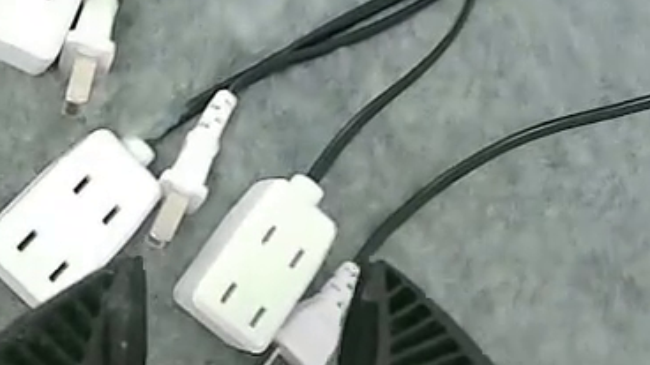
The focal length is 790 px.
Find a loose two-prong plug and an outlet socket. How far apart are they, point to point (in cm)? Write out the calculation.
Loose two-prong plug: at (308, 335), depth ≈ 24.6 cm
Outlet socket: at (253, 260), depth ≈ 23.4 cm
Offset across the image ≈ 3.0 cm
Depth offset = 24.6 − 23.4 = 1.2 cm
Total distance = √(offset across the image² + depth offset²) = √(3.0² + 1.2²) = 3.2 cm
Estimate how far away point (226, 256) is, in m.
0.23
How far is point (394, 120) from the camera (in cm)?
28.1
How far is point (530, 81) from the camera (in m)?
0.30
